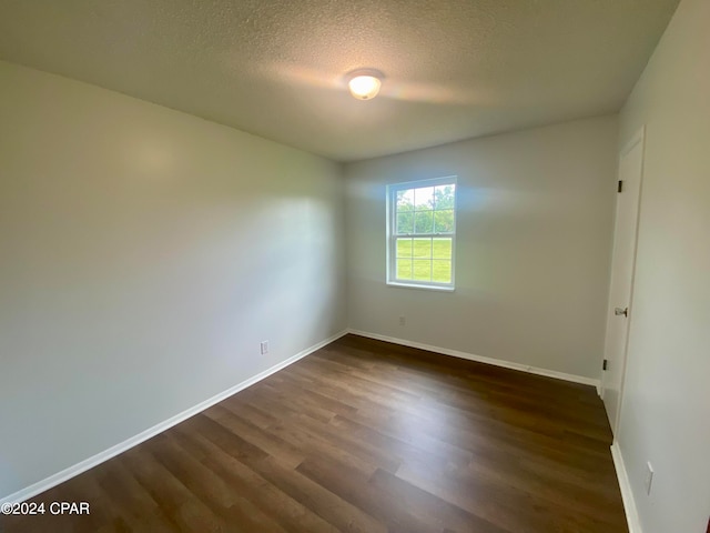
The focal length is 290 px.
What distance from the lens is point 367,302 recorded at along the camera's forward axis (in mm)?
4008

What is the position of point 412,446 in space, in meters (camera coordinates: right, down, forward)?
(0.39, 1.23, 1.98)

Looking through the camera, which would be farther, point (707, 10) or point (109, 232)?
point (109, 232)

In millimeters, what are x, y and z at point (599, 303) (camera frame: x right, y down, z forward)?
(2172, 330, 2572)

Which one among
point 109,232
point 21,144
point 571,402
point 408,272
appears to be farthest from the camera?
point 408,272

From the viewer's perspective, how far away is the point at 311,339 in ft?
11.9

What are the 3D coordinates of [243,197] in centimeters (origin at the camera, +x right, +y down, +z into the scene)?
(-104, -65, 271)

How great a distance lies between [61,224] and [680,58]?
3.22 m

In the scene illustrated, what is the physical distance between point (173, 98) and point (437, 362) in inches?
132

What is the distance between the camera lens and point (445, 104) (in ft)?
7.14

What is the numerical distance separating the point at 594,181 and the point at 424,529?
9.45ft

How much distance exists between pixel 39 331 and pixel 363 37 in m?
2.40

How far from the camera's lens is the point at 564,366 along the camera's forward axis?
279 cm

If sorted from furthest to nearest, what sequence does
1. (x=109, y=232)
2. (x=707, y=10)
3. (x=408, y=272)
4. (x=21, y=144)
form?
(x=408, y=272)
(x=109, y=232)
(x=21, y=144)
(x=707, y=10)

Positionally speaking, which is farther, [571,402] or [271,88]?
[571,402]

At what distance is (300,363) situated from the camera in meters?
3.29

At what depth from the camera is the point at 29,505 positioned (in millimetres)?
1611

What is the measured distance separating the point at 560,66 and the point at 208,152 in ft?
8.34

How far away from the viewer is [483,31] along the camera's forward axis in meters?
1.38

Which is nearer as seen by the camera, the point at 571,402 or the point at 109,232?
the point at 109,232

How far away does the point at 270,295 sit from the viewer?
3.04m

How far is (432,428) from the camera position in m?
2.17

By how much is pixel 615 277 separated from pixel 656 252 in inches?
43.1
